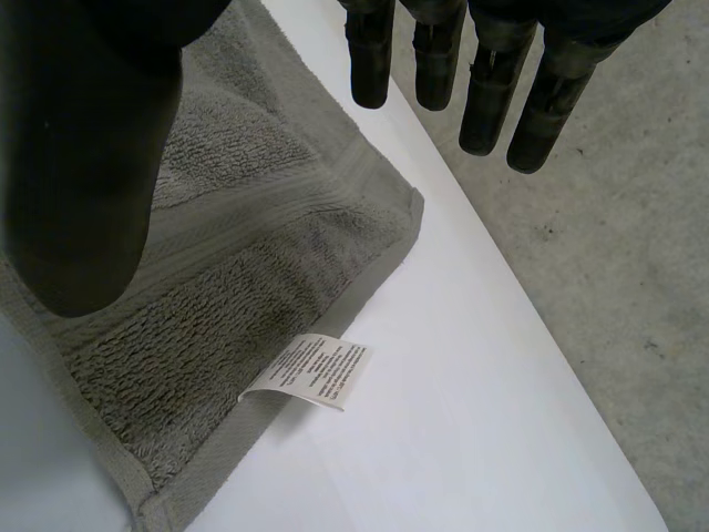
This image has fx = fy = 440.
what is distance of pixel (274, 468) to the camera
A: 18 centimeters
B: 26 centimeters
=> A
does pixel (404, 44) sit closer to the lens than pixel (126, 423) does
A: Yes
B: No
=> B
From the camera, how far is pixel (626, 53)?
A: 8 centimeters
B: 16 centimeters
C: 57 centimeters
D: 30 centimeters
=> C
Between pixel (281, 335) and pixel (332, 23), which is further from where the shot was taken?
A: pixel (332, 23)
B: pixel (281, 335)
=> A
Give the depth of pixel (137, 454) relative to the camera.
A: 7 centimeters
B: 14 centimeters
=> B
